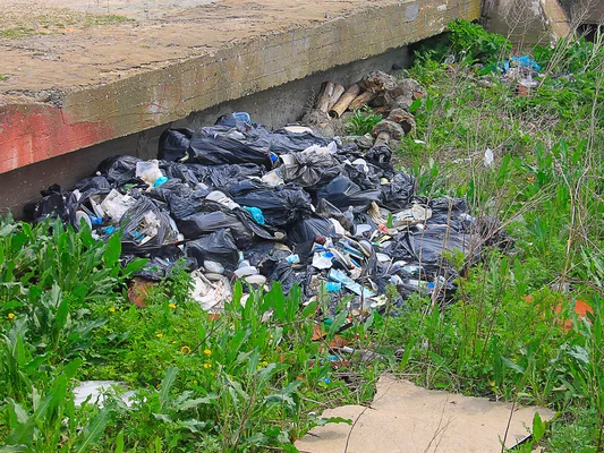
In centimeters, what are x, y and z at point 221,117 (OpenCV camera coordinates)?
(-67, -92, 672)

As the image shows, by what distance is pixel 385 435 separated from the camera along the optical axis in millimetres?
3516

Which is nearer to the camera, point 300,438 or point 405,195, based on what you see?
point 300,438

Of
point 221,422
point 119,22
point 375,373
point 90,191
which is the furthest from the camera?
point 119,22

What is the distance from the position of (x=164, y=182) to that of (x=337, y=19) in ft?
10.4

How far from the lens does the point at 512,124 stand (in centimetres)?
751

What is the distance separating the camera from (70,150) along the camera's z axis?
17.1ft

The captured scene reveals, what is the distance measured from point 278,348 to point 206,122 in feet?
10.8

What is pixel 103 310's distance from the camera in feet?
13.6

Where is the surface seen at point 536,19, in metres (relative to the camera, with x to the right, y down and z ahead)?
(3.20, -2.82, 10.92)

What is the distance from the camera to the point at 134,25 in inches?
284

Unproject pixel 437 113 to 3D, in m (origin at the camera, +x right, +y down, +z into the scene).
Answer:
(1.40, -1.16, 8.27)

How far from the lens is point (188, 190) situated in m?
5.49

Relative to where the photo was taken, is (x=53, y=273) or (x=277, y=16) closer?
(x=53, y=273)

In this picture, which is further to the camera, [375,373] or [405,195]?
[405,195]

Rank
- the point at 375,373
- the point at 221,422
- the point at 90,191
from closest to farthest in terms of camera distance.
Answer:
the point at 221,422 < the point at 375,373 < the point at 90,191

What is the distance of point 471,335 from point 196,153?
2.80 m

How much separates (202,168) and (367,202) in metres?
1.25

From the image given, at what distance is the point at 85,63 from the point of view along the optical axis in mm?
5746

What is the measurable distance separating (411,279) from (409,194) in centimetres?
124

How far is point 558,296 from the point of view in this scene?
410 cm

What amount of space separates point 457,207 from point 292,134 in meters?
1.57

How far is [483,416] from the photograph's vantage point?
374 centimetres
